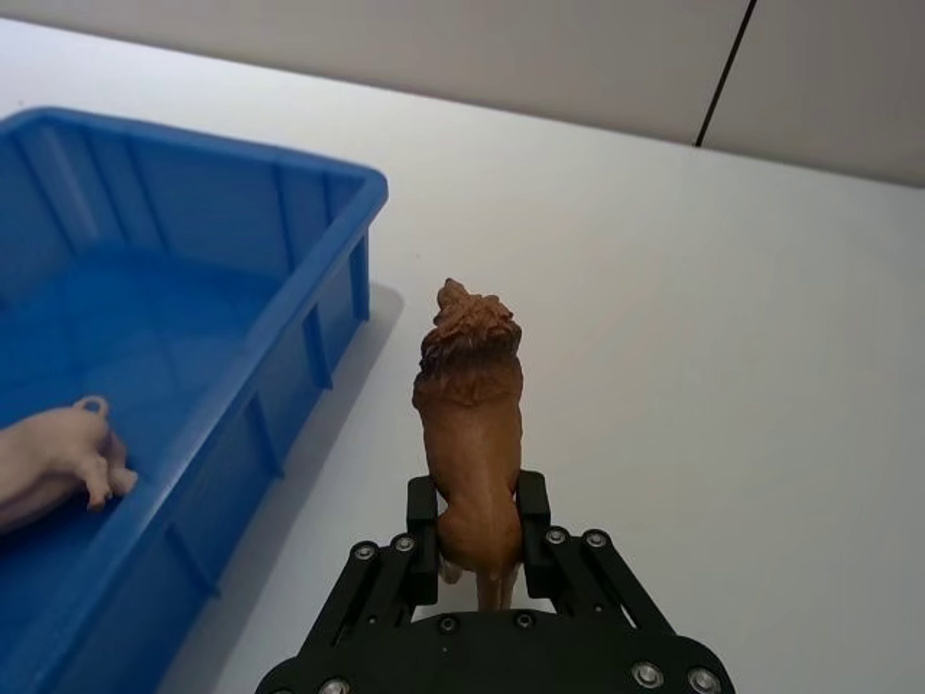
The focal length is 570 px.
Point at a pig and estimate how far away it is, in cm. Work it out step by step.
Pixel: (51, 463)
Edges: (39, 413), (67, 498)
Apparent size = √((67 − 39)² + (498 − 413)²) = 89 px
Real size ≈ 3.2 cm
Distance = focal length × real size ÷ apparent size = 570 × 3.2 ÷ 89 = 20.5 cm
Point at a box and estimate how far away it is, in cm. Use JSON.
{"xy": [311, 310], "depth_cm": 21.0}
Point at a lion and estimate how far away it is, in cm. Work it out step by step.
Pixel: (470, 392)
Edges: (465, 570), (469, 292)
Apparent size = √((469 − 465)² + (570 − 292)²) = 278 px
Real size ≈ 7.9 cm
Distance = focal length × real size ÷ apparent size = 570 × 7.9 ÷ 278 = 16.2 cm
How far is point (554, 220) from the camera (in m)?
0.364
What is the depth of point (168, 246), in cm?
29.7
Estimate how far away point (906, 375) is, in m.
0.288
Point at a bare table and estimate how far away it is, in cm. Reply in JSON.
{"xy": [723, 260], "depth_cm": 34.6}
